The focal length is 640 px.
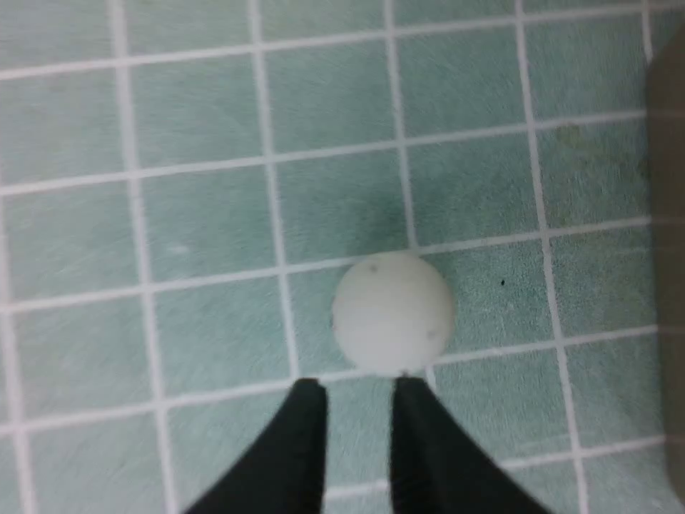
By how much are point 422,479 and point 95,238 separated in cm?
17.7

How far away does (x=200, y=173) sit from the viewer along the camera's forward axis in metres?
0.233

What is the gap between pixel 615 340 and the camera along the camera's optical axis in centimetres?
23.6

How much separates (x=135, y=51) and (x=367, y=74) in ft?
0.276

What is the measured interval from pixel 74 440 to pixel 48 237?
0.071 metres

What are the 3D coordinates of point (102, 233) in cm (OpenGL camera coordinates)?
(-8.5, 0.8, -22.9)

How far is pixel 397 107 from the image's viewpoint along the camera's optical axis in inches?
9.39

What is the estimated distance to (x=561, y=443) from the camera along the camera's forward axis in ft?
0.762

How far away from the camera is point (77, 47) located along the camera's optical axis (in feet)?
0.768

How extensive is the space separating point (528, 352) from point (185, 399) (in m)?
0.124

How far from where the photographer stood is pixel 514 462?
231mm

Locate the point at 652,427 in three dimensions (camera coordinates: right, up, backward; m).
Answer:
(0.113, -0.062, -0.234)

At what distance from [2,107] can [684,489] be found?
271 mm

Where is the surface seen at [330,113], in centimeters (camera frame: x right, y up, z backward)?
(-0.4, 5.3, -23.7)

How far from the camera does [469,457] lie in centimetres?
8.6

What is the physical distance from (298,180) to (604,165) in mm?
114

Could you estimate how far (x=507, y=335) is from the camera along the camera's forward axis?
0.234 metres

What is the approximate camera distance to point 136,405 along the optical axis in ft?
0.739
